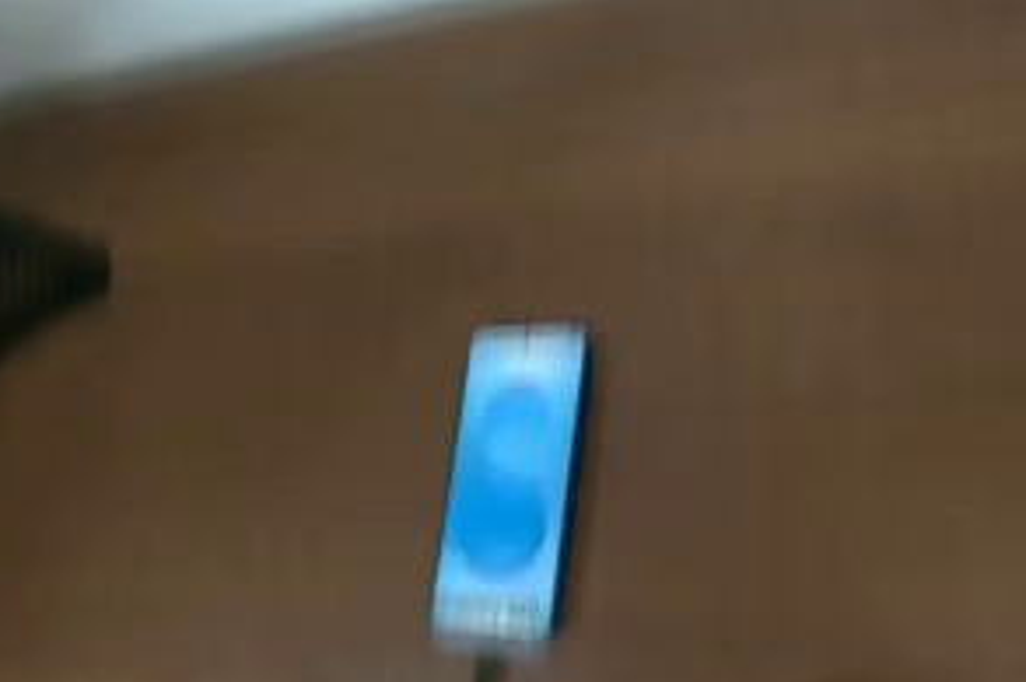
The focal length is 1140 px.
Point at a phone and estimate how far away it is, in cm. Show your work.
Pixel: (509, 501)
Opposite edges: (493, 648), (528, 328)
Size in pixels = sqrt((528 - 493)^2 + (648 - 328)^2) = 322 px
Physical size ≈ 16.7 cm
Depth = focal length * physical size / size in pixels = 1140 * 16.7 / 322 = 59.1 cm
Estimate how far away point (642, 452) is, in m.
0.571
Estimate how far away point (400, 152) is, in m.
0.699
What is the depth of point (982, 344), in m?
0.517
